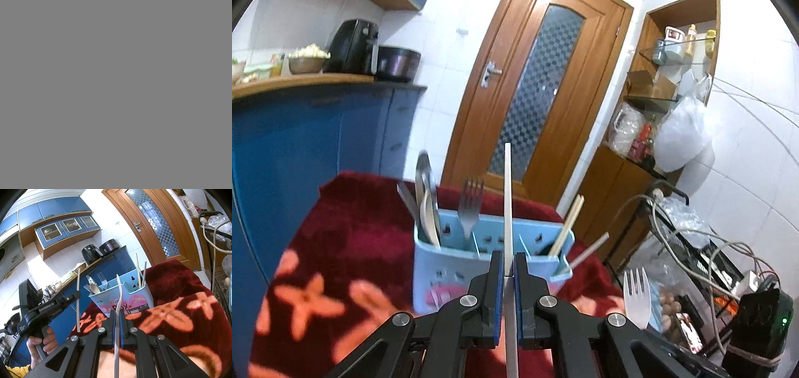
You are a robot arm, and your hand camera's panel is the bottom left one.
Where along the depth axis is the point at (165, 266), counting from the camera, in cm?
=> It's 39.4 cm away.
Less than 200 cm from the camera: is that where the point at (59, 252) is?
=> Yep.
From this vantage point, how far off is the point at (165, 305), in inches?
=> 8.6 in, roughly.
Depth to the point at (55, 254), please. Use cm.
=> 103.5 cm, roughly.
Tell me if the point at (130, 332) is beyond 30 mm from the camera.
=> Yep.
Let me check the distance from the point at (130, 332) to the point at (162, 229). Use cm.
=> Best guess: 139.5 cm.
